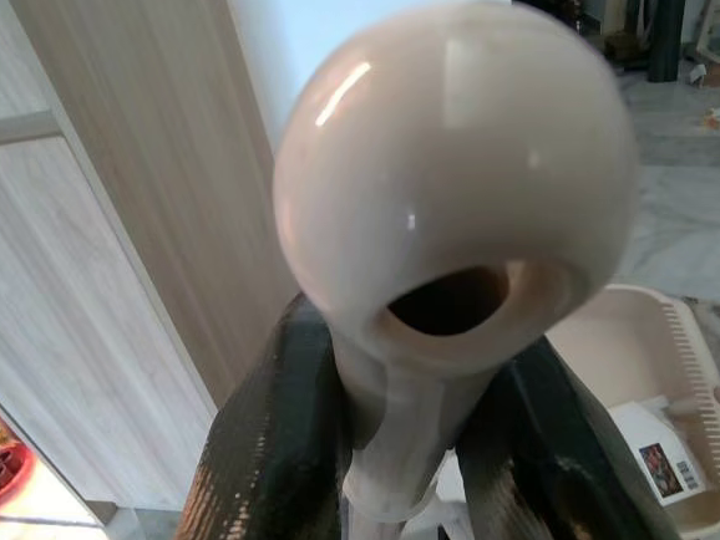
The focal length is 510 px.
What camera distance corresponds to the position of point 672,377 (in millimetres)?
538

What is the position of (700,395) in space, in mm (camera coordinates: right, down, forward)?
(347, 127, 501)

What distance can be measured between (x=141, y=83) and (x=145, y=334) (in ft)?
1.019

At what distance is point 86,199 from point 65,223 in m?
0.051

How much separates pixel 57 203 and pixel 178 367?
0.845 feet

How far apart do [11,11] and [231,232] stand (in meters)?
0.403

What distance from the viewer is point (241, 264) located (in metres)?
0.804

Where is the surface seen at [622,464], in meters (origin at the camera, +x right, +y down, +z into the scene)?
(0.032, 0.024, 0.060)

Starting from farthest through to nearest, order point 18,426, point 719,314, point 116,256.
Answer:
1. point 719,314
2. point 18,426
3. point 116,256

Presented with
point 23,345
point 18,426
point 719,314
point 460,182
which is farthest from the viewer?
point 719,314

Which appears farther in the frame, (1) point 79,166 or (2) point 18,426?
(2) point 18,426

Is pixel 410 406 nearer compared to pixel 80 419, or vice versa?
pixel 410 406

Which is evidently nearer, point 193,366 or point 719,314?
point 193,366

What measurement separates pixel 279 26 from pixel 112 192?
0.467 metres

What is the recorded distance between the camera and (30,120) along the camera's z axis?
494 mm

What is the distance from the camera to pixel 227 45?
0.825m

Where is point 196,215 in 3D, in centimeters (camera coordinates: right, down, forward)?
(-22.5, -7.4, 68.7)

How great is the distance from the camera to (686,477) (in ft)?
1.583

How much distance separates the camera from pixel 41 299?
643 millimetres

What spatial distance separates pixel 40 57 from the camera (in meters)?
0.450

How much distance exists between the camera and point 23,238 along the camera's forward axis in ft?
1.925

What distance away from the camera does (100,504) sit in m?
0.940

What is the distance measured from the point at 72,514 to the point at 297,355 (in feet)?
3.889
